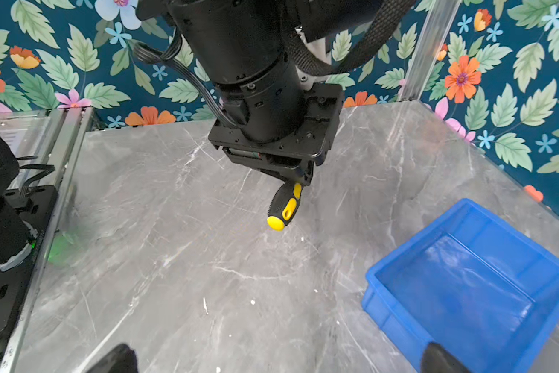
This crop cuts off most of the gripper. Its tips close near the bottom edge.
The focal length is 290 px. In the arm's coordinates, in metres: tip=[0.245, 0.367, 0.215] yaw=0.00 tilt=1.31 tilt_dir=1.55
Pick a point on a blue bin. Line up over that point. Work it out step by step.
Blue bin: pixel (473, 289)
Going straight down, the gripper lands: below the image
Gap right in the image ≈ 0.265 m
Gap up in the image ≈ 0.148 m
Image right, in the arm's axes = (cos(yaw), sin(yaw)) = (cos(0.00), sin(0.00)) = (1.000, 0.000)
Image up, in the arm's axes = (-sin(yaw), cos(yaw)) = (0.000, 1.000)
Move = gap right · image right + gap up · image up = 0.265 · (1.000, 0.000) + 0.148 · (0.000, 1.000) = (0.265, 0.148) m
Goal = tip + move = (0.245, 0.367) + (0.265, 0.148) = (0.510, 0.515) m
Distance to move = √(0.265² + 0.148²) = 0.304 m
Already lined up (within 0.02 m)? 0.304 ≥ 0.02, so no
